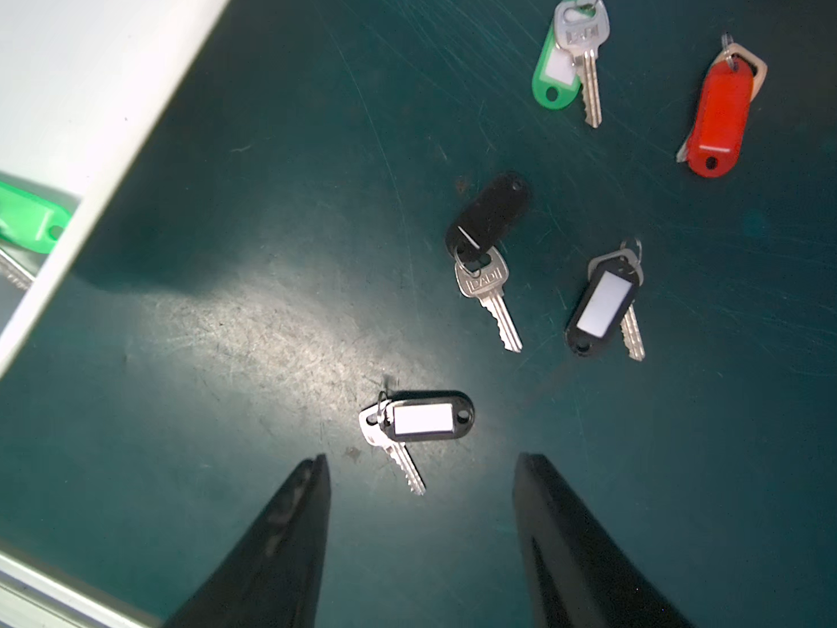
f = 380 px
Q: Would the right arm have the shorter reach to the red-tagged key at column 721, row 115, if arms stood at the photo's left and right edges?
A: Yes
Q: Would the test x < width / 2 evaluate to true for the green-tagged key at column 564, row 59?
A: No
Q: Imagine showing someone this image flipped left-to-right; which object would they see farther right, the red-tagged key at column 721, row 115 or the green-tagged key at column 564, row 59?
A: The green-tagged key
